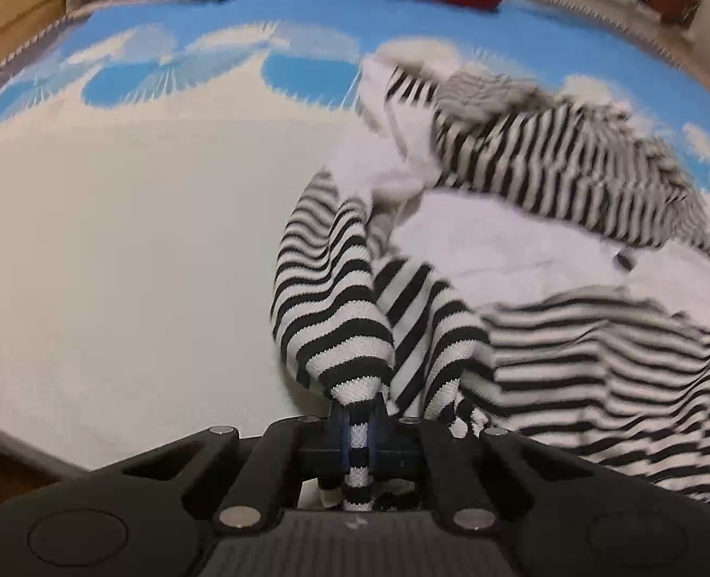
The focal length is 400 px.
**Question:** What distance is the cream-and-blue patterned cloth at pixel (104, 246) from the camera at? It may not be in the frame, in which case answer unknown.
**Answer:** about 27.0 cm

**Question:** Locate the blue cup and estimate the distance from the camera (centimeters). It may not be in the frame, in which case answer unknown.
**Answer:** unknown

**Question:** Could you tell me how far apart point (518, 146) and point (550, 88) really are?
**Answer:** about 31.0 cm

